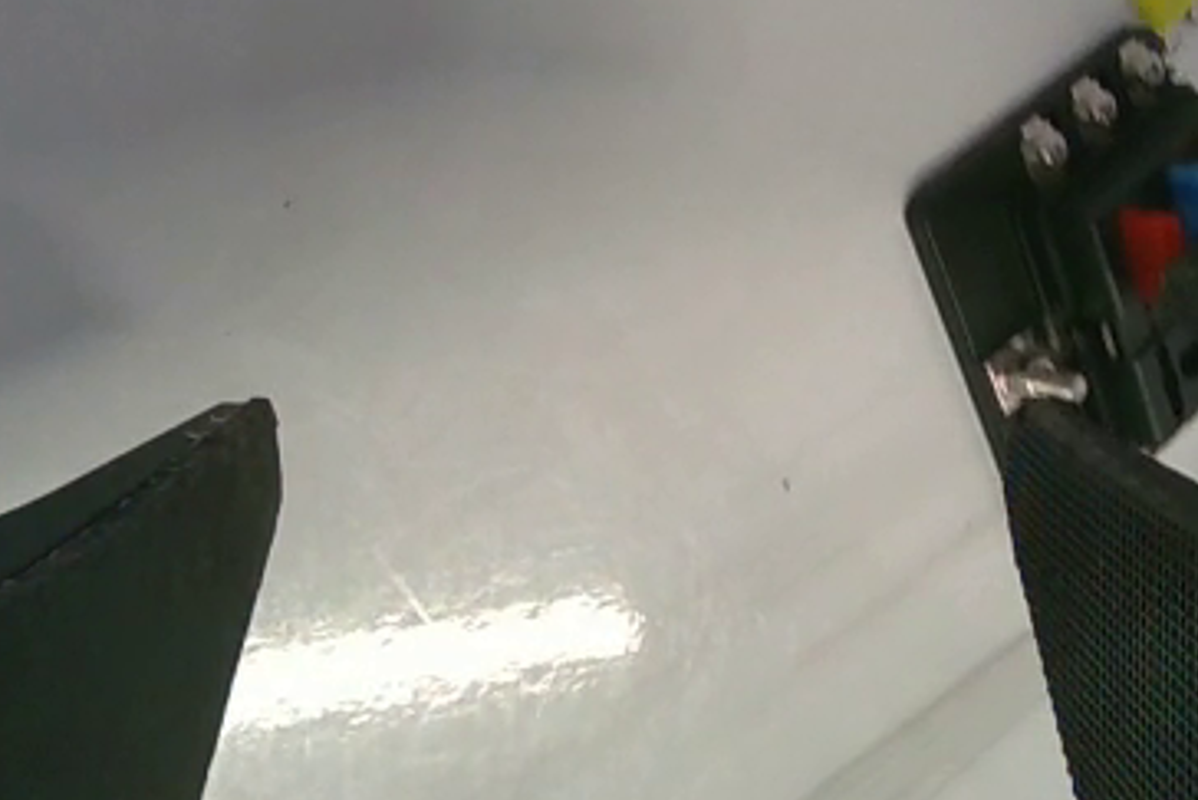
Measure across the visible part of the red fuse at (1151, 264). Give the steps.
True span ~ 1.6 cm
Edge pixels: (1151, 212), (1151, 301)
Span in the image = 301 - 212 = 89 px
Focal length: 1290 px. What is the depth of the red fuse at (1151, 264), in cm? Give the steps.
Distance = focal length * true span / span in the image = 1290 * 1.6 / 89 = 23.2 cm
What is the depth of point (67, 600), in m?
0.09
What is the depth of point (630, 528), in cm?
21.0
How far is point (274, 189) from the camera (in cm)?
17.1
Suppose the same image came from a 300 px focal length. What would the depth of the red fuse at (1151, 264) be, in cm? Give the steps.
Distance = focal length * true span / span in the image = 300 * 1.6 / 89 = 5.4 cm
